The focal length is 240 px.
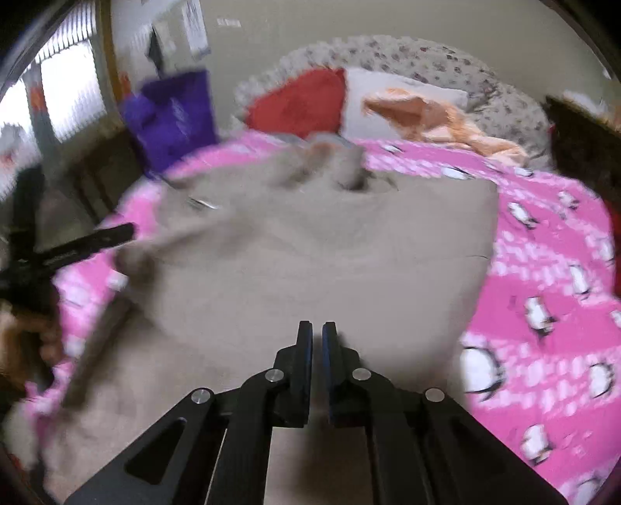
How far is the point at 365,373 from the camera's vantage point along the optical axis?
0.264ft

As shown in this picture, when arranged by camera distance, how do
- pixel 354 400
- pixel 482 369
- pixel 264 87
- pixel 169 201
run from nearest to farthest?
pixel 354 400
pixel 482 369
pixel 169 201
pixel 264 87

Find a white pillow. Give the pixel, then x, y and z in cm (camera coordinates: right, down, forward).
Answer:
[363, 123], at (14.1, -41.1, 59.3)

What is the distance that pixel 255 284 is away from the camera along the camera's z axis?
0.638 feet

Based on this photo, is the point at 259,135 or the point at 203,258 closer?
the point at 203,258

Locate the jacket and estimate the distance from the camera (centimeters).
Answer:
(330, 241), 20.6 centimeters

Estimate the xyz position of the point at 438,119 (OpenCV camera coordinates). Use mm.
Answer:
(309, -366, 458)

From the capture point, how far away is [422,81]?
555 millimetres

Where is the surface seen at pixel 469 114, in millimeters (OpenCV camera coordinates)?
(515, -502, 550)

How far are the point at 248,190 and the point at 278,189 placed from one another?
0.133 ft

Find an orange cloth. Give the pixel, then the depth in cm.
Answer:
(438,116), 45.0 cm

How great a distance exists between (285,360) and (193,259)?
0.571 ft

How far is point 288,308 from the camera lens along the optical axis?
17.4 centimetres

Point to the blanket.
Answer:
(543, 272)

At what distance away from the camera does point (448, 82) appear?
0.519 metres

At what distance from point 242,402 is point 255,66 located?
1.214 metres

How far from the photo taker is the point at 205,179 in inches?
12.13

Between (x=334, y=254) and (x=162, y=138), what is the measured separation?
0.677 m

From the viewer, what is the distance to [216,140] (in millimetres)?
636

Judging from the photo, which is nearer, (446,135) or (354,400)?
(354,400)

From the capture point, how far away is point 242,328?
0.561 feet
